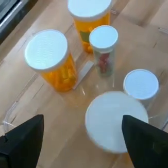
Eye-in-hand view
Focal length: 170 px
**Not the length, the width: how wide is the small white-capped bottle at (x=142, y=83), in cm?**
2.7 centimetres

